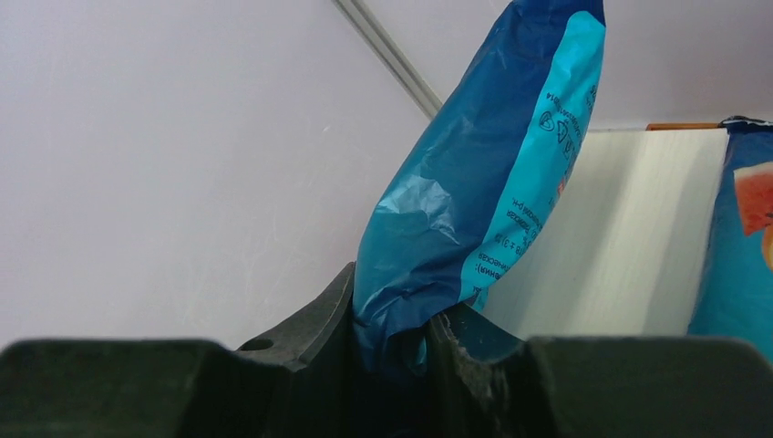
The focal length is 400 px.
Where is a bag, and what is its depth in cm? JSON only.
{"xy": [465, 204], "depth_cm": 9.6}
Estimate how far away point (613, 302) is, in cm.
20.4
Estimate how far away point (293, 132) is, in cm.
63.3
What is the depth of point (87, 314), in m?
0.48
